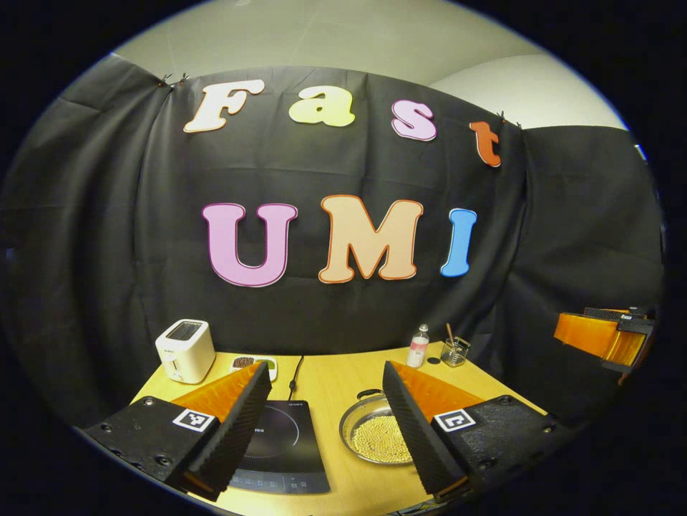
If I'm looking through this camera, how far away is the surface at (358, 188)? 68.6 cm.
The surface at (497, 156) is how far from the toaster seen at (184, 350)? 137.8 cm.
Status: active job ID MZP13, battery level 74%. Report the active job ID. The active job ID is MZP13.
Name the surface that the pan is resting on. A light wooden tabletop
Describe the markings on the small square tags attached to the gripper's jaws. Black and white fiducial-style patterns
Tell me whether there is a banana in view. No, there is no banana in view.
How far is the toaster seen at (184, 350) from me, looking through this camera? 45.2 cm.
